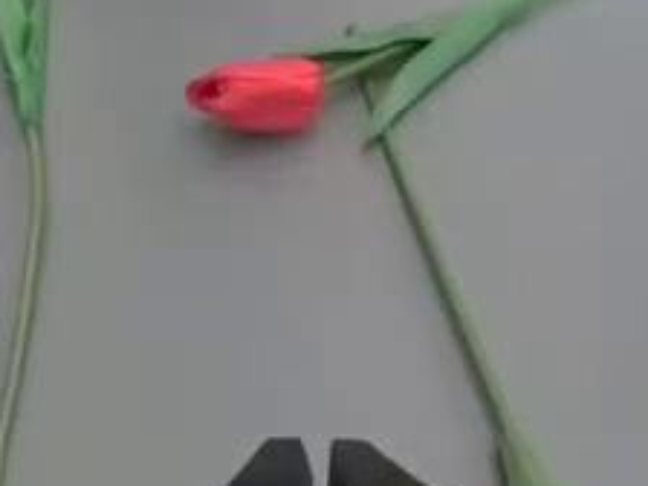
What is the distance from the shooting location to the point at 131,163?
354mm

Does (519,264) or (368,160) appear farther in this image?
(368,160)

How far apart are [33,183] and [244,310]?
10.1 centimetres

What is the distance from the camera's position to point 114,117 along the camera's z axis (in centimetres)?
36.9

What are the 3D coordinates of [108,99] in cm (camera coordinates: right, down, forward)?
(-8.7, -5.7, 37.4)

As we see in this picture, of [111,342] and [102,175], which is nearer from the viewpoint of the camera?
[111,342]

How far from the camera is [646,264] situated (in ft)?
1.056

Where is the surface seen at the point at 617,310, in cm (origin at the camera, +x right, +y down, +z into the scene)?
(9.4, 2.3, 31.1)

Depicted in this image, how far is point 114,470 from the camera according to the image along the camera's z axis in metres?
0.280

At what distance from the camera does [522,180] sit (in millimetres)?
345

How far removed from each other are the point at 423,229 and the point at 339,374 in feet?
0.209

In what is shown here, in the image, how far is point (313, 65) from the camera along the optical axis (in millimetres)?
350

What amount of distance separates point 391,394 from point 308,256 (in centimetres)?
6.0

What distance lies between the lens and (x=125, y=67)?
385 mm

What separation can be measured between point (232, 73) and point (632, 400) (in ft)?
0.568

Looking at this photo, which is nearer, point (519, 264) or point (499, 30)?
point (519, 264)

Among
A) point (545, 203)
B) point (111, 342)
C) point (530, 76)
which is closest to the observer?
point (111, 342)

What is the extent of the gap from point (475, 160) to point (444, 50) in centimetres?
5.2

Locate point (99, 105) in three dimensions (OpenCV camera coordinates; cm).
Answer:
(-9.1, -5.5, 37.3)

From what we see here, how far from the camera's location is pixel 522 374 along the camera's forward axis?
298 mm

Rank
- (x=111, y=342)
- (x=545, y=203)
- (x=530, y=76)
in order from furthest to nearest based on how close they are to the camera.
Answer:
(x=530, y=76)
(x=545, y=203)
(x=111, y=342)

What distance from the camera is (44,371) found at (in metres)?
0.301

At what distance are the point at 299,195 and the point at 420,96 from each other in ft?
0.216
